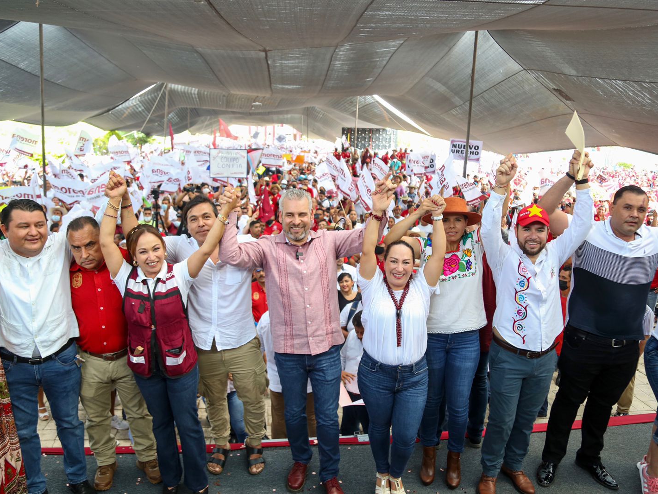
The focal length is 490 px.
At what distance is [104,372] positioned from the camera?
2720 millimetres

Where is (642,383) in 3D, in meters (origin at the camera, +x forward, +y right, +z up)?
(5.51, 3.44, -1.50)

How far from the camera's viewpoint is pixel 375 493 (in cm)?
283

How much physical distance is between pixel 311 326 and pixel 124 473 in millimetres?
1521

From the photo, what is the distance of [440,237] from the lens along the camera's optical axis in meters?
2.66

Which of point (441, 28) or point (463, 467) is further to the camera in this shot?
point (441, 28)

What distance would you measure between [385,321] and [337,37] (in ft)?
12.5

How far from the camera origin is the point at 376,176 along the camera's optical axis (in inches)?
246

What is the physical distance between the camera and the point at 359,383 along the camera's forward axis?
2759mm

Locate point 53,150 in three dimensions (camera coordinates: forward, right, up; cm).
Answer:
(3284, -1877, 658)

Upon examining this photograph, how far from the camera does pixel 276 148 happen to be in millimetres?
9496

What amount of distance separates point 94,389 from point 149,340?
1.83 feet

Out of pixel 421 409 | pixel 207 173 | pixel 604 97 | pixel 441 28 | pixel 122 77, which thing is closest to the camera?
pixel 421 409

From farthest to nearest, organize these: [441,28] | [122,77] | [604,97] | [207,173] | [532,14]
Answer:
[122,77] > [207,173] > [604,97] > [441,28] > [532,14]

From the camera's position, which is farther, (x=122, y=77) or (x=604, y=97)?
(x=122, y=77)

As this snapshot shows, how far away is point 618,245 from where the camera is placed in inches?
112

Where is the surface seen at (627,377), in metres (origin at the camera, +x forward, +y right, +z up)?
(2.90, 1.73, -0.76)

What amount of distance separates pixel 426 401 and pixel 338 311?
72 centimetres

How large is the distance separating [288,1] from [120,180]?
206cm

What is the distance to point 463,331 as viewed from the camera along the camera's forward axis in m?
2.77

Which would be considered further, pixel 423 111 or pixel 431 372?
pixel 423 111

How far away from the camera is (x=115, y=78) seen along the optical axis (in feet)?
35.9

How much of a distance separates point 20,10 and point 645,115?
23.0ft
